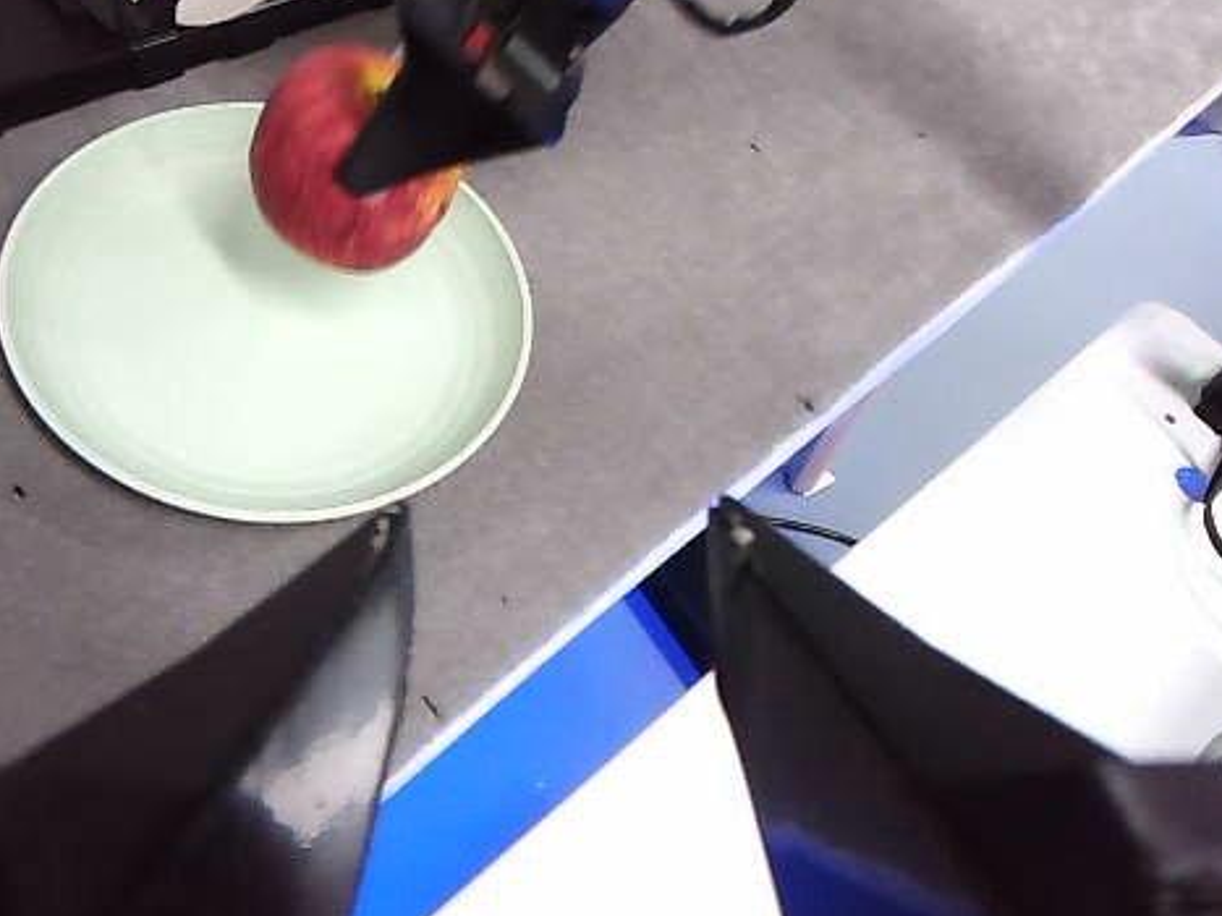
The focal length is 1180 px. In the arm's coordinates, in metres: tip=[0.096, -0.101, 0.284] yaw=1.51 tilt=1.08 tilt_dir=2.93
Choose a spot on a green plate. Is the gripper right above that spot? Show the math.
Green plate: at (205, 380)
Spot straight below the gripper: below the picture
Error right in the picture ≈ -0.064 m
Error up in the picture ≈ 0.201 m
Picture right, in the arm's axes = (cos(yaw), sin(yaw)) = (cos(1.51), sin(1.51)) = (0.061, 0.998)
Picture up, in the arm's axes = (-sin(yaw), cos(yaw)) = (-0.998, 0.061)
Move = error right × picture right + error up × picture up = -0.064 × (0.061, 0.998) + 0.201 × (-0.998, 0.061) = (-0.205, -0.052) m
Target = tip + move = (0.096, -0.101) + (-0.205, -0.052) = (-0.109, -0.153) m
Length of the move = √((-0.205)² + (-0.052)²) = 0.211 m
Lined up (within 0.02 m)? 0.211 ≥ 0.02, so no
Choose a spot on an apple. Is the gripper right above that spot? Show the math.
Apple: at (304, 163)
Spot straight below the gripper: below the picture
Error right in the picture ≈ -0.041 m
Error up in the picture ≈ 0.241 m
Picture right, in the arm's axes = (cos(yaw), sin(yaw)) = (cos(1.51), sin(1.51)) = (0.061, 0.998)
Picture up, in the arm's axes = (-sin(yaw), cos(yaw)) = (-0.998, 0.061)
Move = error right × picture right + error up × picture up = -0.041 × (0.061, 0.998) + 0.241 × (-0.998, 0.061) = (-0.243, -0.026) m
Target = tip + move = (0.096, -0.101) + (-0.243, -0.026) = (-0.147, -0.127) m
Length of the move = √((-0.243)² + (-0.026)²) = 0.244 m
Lined up (within 0.02 m)? 0.244 ≥ 0.02, so no
